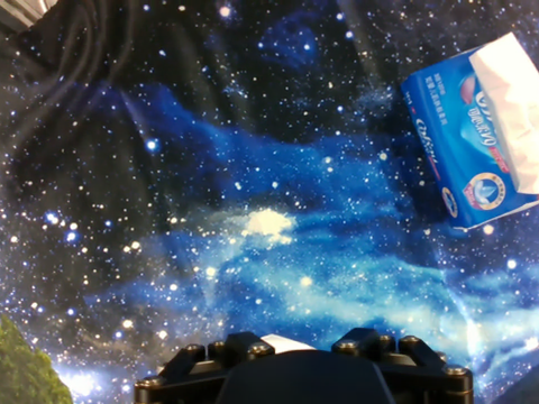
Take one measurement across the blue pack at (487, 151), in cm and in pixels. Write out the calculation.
Real size ≈ 13.6 cm
Endpoints: (449, 58), (512, 212)
Size in pixels = √((512 - 449)² + (212 - 58)²) = 166 px
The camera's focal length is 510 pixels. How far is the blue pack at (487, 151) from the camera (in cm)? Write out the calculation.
Distance = focal length × real size / size in pixels = 510 × 13.6 / 166 = 41.8 cm
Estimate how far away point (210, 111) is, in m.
0.449
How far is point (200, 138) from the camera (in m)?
0.449
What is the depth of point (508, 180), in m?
0.417
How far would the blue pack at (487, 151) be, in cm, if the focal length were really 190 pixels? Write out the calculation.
Distance = focal length × real size / size in pixels = 190 × 13.6 / 166 = 15.6 cm
